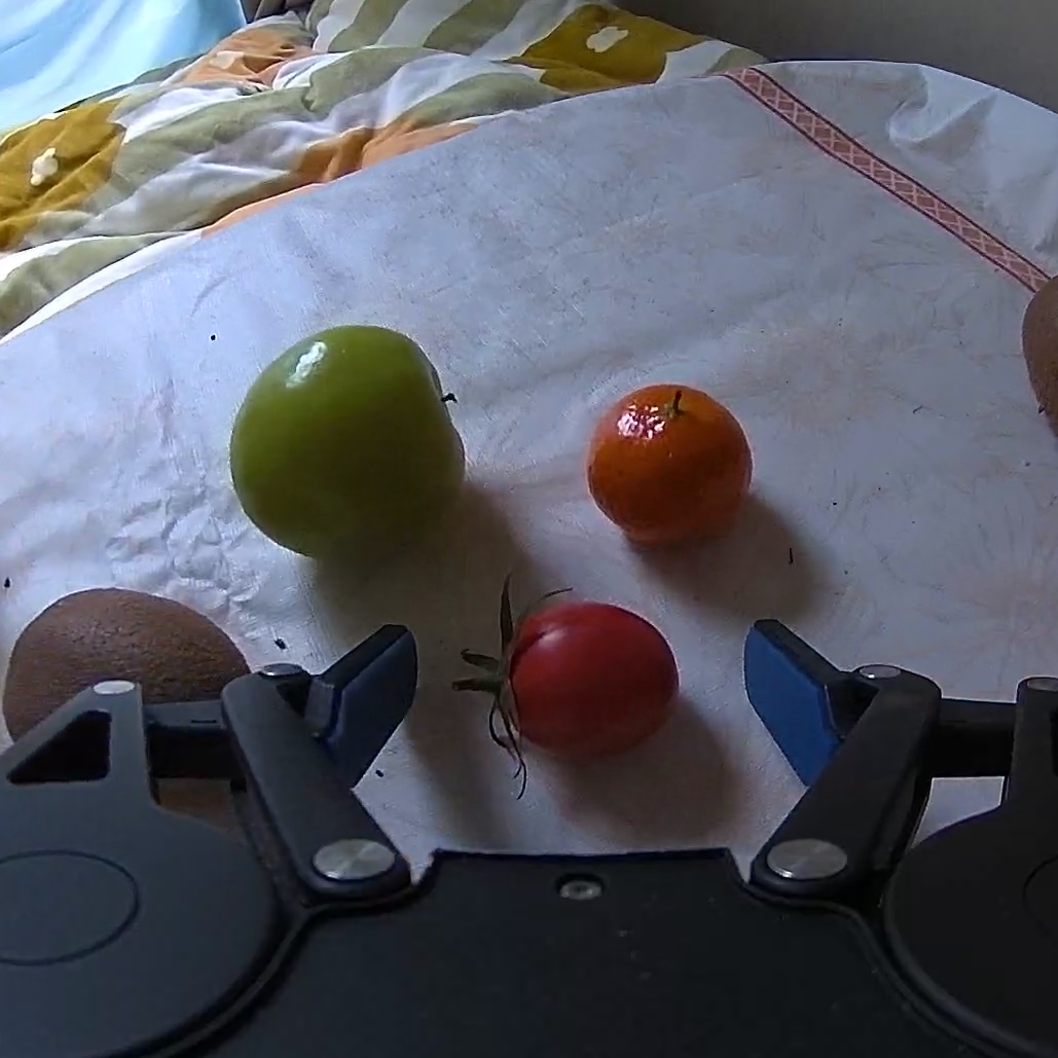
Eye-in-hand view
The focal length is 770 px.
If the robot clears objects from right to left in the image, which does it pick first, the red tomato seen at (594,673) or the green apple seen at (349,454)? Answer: The red tomato
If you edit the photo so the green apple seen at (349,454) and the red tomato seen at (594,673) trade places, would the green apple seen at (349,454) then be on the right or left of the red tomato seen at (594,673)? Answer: Right
